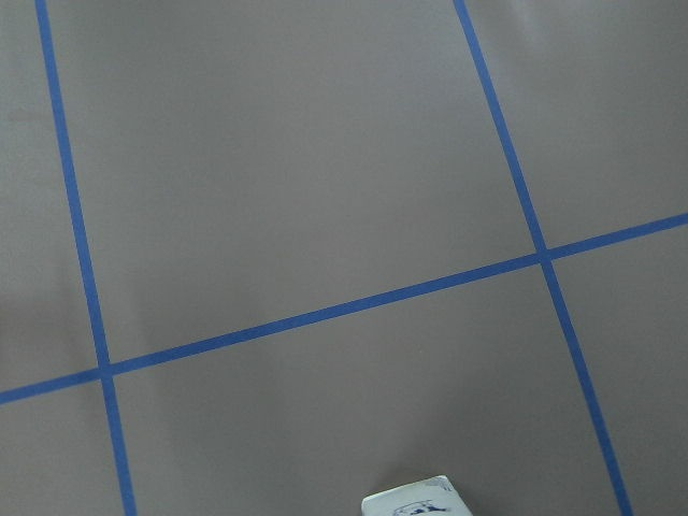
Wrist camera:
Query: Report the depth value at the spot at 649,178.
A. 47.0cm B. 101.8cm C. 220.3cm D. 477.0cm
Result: A. 47.0cm
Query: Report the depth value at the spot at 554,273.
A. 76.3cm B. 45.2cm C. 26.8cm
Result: B. 45.2cm
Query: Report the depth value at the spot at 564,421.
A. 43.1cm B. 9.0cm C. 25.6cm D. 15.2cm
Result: A. 43.1cm
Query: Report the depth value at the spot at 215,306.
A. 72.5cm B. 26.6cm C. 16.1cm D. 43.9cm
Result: D. 43.9cm
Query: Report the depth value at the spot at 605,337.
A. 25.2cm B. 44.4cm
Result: B. 44.4cm
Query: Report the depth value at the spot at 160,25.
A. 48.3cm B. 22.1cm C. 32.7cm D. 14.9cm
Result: A. 48.3cm
